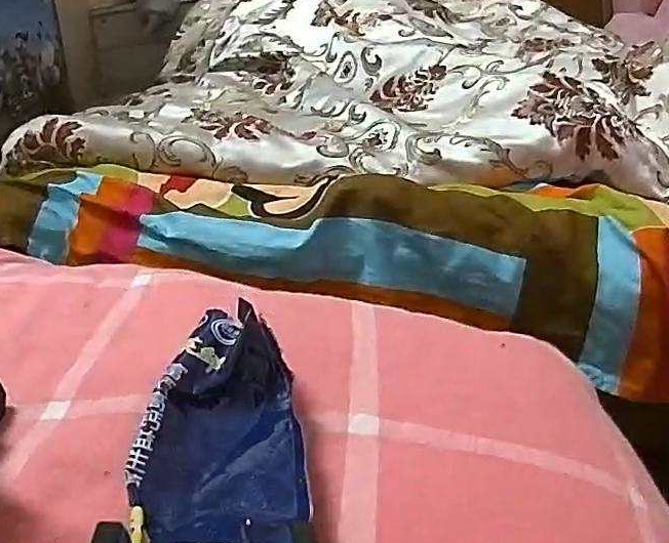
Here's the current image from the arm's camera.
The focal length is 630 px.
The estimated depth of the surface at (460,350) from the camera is 25.4 centimetres.
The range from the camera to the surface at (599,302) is 56.0 centimetres.
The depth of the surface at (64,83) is 179.2 centimetres.
